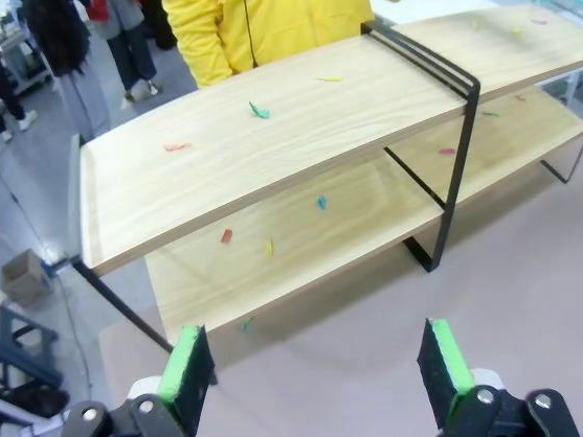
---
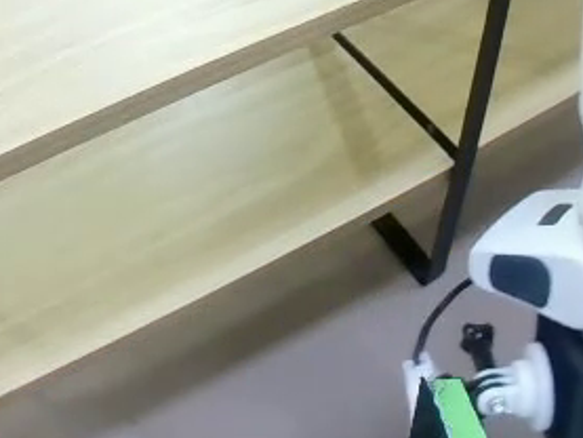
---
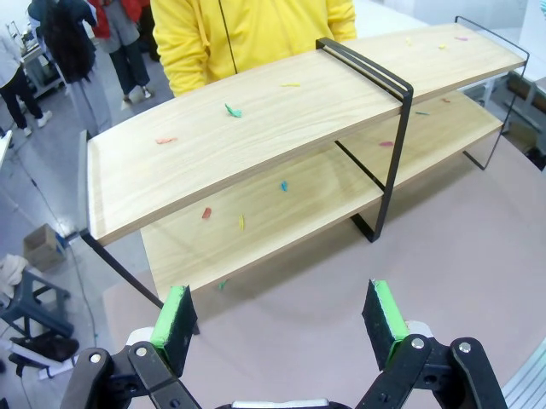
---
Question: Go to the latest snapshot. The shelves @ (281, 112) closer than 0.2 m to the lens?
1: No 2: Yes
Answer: 1: No

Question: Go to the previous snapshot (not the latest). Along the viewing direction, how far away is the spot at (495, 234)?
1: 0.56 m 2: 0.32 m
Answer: 2: 0.32 m

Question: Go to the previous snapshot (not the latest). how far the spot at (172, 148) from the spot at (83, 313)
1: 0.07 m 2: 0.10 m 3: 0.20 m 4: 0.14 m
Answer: 4: 0.14 m

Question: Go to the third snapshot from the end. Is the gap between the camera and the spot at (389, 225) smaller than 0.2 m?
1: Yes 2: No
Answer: 2: No

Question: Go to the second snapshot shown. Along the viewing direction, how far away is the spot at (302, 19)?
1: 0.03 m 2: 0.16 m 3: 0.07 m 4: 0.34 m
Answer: 4: 0.34 m

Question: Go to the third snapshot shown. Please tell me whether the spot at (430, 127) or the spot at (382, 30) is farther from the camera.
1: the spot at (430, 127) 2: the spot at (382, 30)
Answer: 2: the spot at (382, 30)

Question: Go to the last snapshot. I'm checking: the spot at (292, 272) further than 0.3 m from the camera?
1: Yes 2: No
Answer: 1: Yes

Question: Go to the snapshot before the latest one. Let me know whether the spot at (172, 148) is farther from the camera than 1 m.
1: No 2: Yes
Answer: 1: No

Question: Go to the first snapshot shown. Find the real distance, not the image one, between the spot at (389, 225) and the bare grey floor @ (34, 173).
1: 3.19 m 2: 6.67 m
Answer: 1: 3.19 m

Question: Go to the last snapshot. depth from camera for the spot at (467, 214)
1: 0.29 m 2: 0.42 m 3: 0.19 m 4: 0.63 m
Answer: 4: 0.63 m

